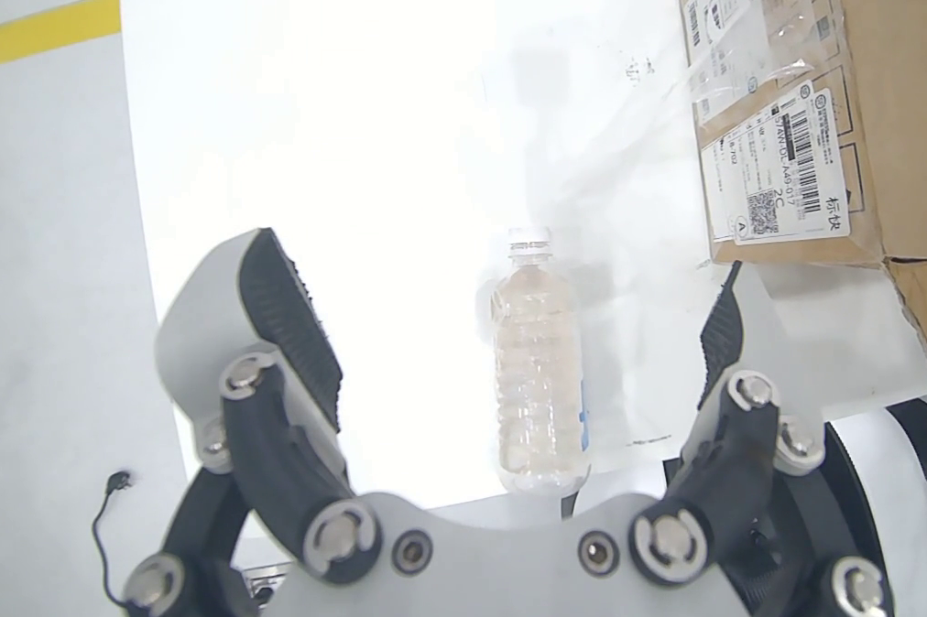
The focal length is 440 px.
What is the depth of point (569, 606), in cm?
5.3
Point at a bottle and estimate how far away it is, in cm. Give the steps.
Pixel: (536, 325)
Edges: (533, 227), (545, 494)
Size in the image = √((545 - 533)² + (494 - 227)²) = 267 px
Physical size ≈ 17.1 cm
Distance from the camera = focal length · physical size / size in the image = 440 · 17.1 / 267 = 28.2 cm
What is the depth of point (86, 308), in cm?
92.0
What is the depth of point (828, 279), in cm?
35.9
